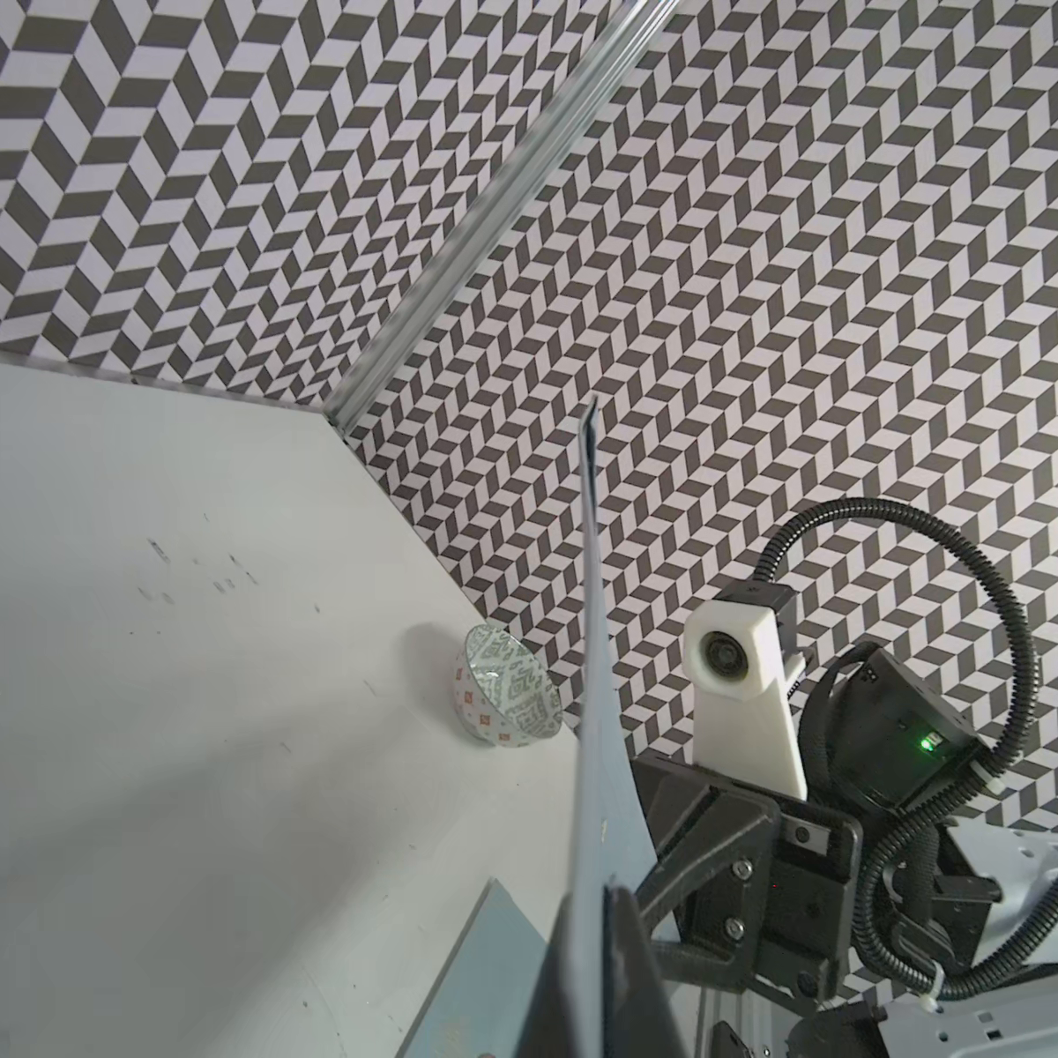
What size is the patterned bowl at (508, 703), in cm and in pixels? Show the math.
Actual size ≈ 10.8 cm
Edge pixels: (469, 632), (529, 742)
Size in pixels = √((529 − 469)² + (742 − 632)²) = 125 px
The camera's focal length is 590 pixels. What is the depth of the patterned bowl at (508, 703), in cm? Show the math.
Distance = focal length × actual size ÷ size in pixels = 590 × 10.8 ÷ 125 = 51.0 cm
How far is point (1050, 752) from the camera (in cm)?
62.7
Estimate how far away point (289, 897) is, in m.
0.330
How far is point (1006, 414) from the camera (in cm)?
58.7
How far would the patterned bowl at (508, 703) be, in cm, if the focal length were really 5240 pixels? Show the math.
Distance = focal length × actual size ÷ size in pixels = 5240 × 10.8 ÷ 125 = 452.7 cm
